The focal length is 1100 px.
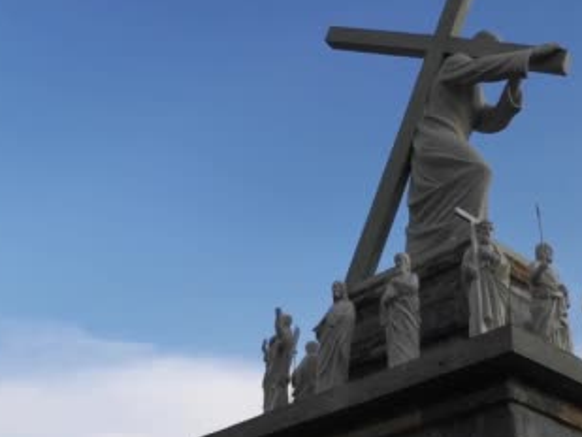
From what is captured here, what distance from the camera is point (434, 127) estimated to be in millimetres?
11297

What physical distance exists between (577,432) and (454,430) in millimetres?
1028

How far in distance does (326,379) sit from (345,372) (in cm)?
18

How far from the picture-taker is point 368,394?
873cm

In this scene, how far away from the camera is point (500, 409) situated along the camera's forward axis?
26.1 ft

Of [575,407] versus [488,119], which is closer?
[575,407]

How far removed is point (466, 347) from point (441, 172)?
3057mm

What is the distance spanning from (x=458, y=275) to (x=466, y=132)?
2226mm

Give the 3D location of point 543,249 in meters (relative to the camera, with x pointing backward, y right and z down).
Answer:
(-9.41, 2.19, 0.27)

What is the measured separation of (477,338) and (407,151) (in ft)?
12.6

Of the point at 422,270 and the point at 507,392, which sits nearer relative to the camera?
the point at 507,392

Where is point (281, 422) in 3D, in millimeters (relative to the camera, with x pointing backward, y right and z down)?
(-9370, -79, 1736)

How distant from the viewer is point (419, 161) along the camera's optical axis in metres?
11.2

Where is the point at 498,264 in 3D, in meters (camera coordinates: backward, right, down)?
(-8.94, 1.71, 0.38)

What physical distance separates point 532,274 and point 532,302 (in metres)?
0.25

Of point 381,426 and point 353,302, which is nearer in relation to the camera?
point 381,426

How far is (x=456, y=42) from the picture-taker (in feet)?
39.1

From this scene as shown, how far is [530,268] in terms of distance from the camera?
33.4ft

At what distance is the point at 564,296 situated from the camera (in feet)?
30.0

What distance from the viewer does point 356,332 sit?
1048cm

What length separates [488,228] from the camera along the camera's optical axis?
9305 mm
